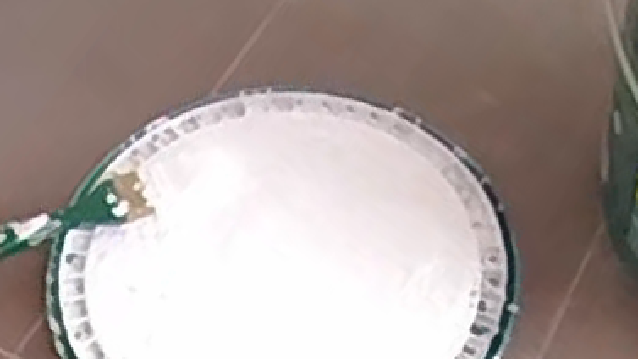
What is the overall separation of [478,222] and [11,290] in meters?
0.329

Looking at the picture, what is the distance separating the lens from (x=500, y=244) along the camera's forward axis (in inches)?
31.60

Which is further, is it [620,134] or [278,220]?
[278,220]

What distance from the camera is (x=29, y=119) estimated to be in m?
0.914

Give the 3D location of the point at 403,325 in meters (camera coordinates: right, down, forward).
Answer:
(0.055, 0.095, 0.760)

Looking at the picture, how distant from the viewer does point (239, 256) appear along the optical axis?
0.789 m

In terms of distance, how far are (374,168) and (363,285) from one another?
3.99 inches

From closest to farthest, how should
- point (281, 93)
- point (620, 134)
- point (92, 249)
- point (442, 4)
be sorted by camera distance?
point (620, 134) < point (92, 249) < point (281, 93) < point (442, 4)

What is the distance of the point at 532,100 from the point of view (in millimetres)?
880

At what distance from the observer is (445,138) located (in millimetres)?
858

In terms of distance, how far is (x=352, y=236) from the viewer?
0.798 metres

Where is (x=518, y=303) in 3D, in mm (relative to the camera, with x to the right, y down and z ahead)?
(130, 82, 768)

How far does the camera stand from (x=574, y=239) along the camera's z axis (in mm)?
821

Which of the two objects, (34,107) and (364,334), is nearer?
(364,334)

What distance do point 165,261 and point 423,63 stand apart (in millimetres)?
308

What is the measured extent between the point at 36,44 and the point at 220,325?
321 mm

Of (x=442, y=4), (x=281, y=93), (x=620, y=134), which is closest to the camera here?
(x=620, y=134)

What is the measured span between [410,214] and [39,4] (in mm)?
371

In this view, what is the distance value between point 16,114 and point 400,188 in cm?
31.5

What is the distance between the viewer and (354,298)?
2.524ft

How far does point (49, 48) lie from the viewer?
3.103ft

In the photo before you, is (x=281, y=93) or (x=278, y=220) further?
(x=281, y=93)

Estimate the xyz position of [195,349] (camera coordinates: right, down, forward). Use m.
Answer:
(-0.080, 0.110, 0.749)
